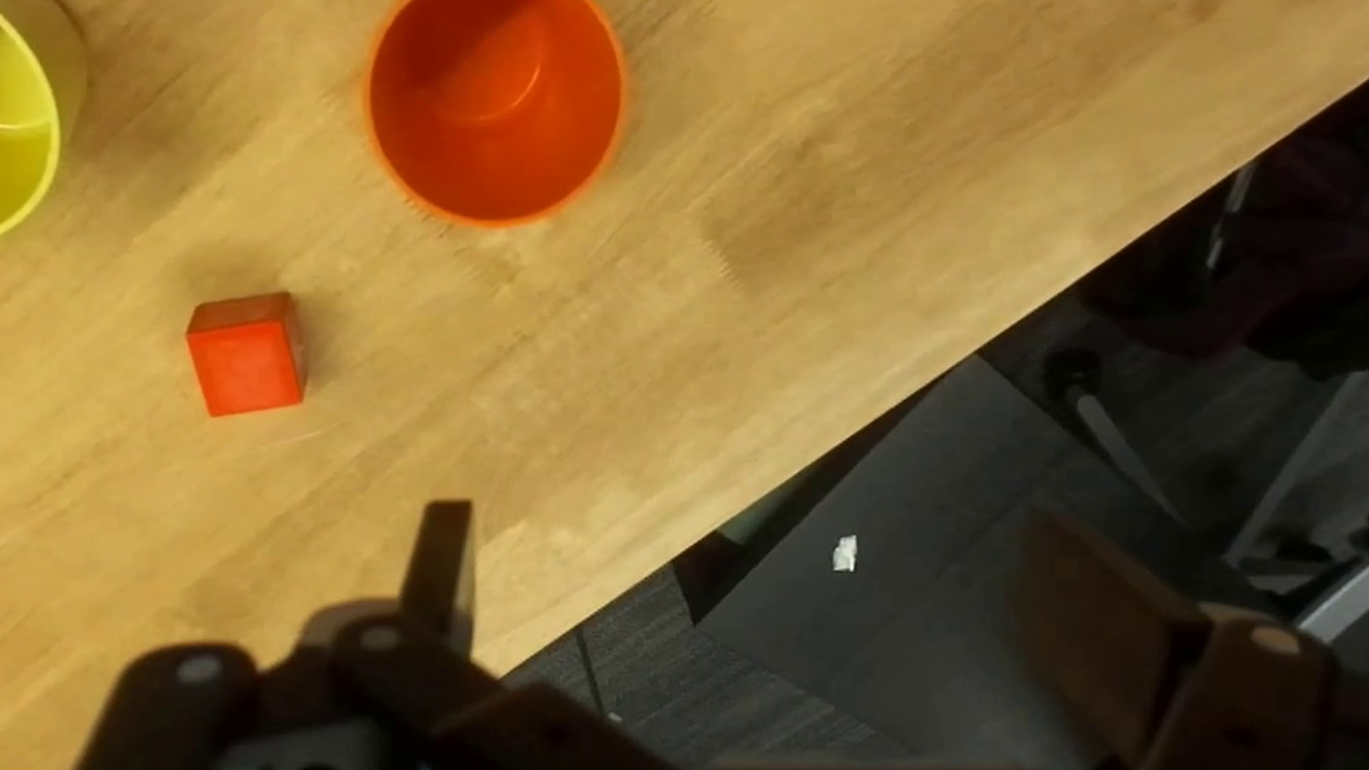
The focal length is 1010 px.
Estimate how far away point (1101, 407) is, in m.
1.247
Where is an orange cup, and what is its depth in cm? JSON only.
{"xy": [496, 84], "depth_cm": 37.3}
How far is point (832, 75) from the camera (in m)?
0.392
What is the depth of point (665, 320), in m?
0.434
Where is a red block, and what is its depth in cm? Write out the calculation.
Location: (244, 340)
Edge pixels: (237, 300), (255, 410)
Span in pixels = sqrt((255 - 237)^2 + (410 - 300)^2) = 111 px
Actual span ≈ 4.3 cm
Depth = focal length * actual span / span in pixels = 1010 * 4.3 / 111 = 39.1 cm
